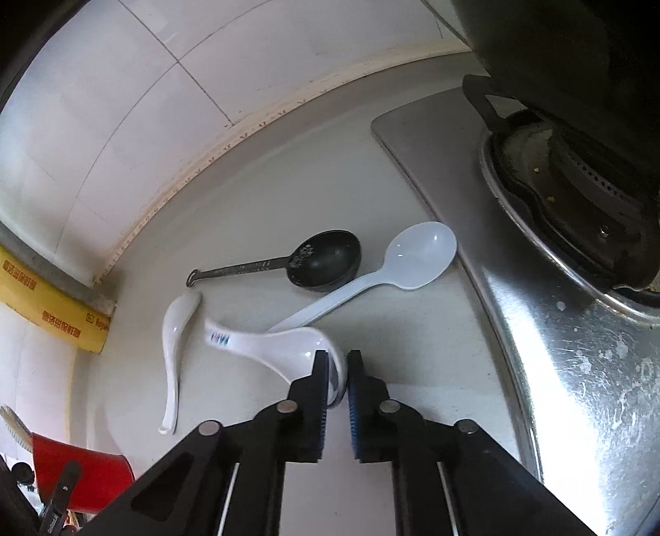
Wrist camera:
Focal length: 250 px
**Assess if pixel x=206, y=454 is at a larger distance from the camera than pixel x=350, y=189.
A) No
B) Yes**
A)

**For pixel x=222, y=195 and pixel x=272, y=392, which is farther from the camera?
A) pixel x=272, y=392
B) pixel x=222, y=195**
B)

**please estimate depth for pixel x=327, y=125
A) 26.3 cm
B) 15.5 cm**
A)

